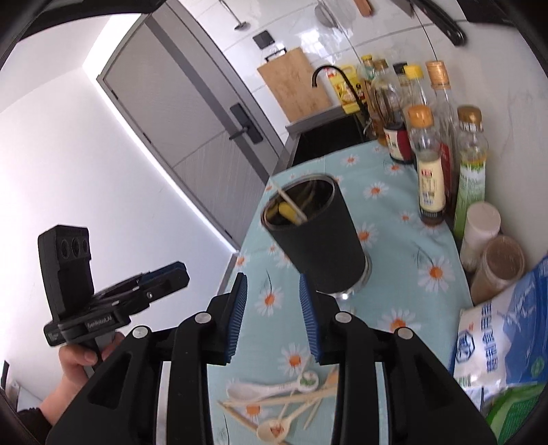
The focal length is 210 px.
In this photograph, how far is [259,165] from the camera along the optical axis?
4.378 feet

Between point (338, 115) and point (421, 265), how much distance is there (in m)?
0.903

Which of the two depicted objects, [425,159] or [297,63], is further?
[297,63]

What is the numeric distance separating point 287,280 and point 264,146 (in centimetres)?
105.9

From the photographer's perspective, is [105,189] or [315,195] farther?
[105,189]

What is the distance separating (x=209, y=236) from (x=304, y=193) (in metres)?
1.715

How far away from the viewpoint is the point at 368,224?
15.19 inches

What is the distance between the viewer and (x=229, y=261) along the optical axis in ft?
6.700

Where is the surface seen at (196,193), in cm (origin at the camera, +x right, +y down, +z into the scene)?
(-62.0, -28.1, 164.3)

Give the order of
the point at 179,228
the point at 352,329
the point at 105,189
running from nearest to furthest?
the point at 352,329 < the point at 105,189 < the point at 179,228

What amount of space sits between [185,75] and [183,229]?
3.928ft

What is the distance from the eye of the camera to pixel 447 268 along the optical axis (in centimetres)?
23.1

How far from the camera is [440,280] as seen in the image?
227 millimetres

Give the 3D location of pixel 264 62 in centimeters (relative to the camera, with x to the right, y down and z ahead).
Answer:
(-3.9, -83.8, 82.8)

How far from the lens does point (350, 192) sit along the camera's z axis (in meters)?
0.480

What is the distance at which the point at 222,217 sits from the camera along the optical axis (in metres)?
1.768

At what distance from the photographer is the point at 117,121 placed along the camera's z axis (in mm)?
1177
